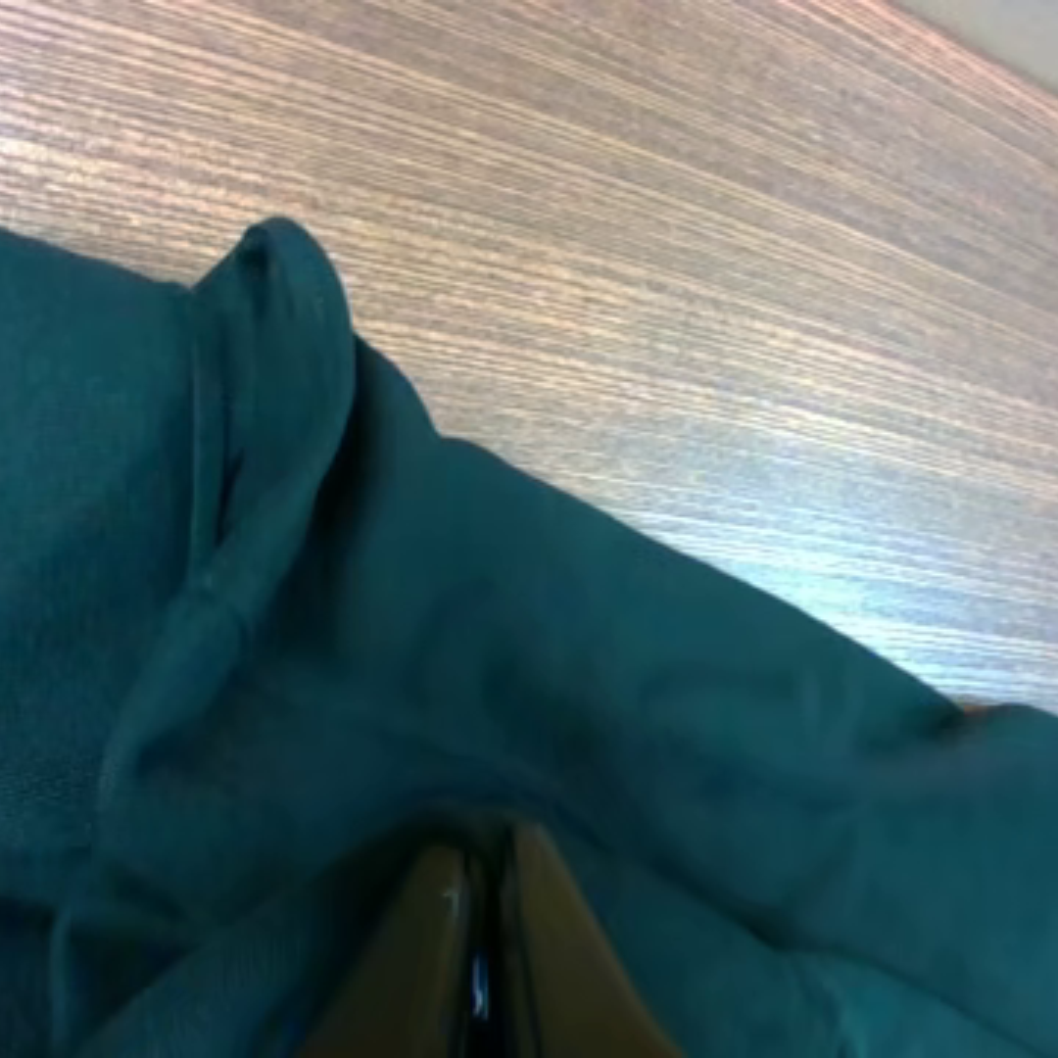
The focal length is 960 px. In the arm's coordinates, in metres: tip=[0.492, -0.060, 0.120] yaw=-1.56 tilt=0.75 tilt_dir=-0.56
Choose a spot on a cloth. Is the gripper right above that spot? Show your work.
Cloth: at (98, 642)
Where the gripper would land: (234, 771)
Gap right in the picture: about -0.029 m
Gap up in the picture: about 0.025 m
Picture right, in the arm's axes = (cos(yaw), sin(yaw)) = (cos(-1.56), sin(-1.56)) = (0.011, -1.000)
Picture up, in the arm's axes = (-sin(yaw), cos(yaw)) = (1.000, 0.011)
Move = gap right * picture right + gap up * picture up = -0.029 * (0.011, -1.000) + 0.025 * (1.000, 0.011) = (0.025, 0.029) m
New position = tip + move = (0.492, -0.060) + (0.025, 0.029) = (0.517, -0.031) m
Distance to move = sqrt(0.025^2 + 0.029^2) = 0.038 m
Lined up (within 0.02 m)? 0.038 >= 0.02, so no
